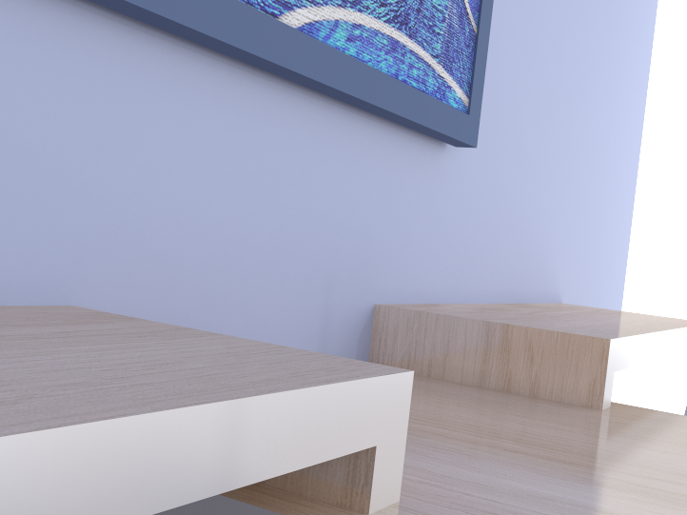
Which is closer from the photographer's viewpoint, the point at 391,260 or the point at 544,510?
the point at 544,510

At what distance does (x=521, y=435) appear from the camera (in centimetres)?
115

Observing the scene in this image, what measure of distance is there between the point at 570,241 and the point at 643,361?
1.13 m

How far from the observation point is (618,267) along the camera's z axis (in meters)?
3.41

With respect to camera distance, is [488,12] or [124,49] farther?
[488,12]

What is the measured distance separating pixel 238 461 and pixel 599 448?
0.70m

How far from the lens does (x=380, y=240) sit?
65.6 inches

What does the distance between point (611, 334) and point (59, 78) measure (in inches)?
42.0

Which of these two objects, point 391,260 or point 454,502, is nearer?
point 454,502

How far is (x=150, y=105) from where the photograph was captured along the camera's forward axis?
109 cm

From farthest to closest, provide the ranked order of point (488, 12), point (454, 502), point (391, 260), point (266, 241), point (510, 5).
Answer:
point (510, 5), point (488, 12), point (391, 260), point (266, 241), point (454, 502)

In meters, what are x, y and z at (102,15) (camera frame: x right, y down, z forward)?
(-0.29, -0.29, 1.01)

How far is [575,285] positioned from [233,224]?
6.23ft

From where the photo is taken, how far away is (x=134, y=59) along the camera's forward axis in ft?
3.48

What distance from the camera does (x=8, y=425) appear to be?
0.42 metres

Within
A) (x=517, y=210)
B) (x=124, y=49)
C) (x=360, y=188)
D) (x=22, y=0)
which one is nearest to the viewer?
(x=22, y=0)

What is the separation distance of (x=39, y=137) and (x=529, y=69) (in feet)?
5.34

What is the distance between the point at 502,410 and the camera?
1.33 meters

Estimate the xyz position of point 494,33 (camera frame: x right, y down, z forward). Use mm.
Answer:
(366, -543, 2054)

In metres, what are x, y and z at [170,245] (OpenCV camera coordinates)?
(-0.24, -0.02, 1.15)

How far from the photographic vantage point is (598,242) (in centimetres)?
310

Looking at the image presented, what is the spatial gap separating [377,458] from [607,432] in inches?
24.6

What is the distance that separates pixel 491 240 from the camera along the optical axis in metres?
2.18
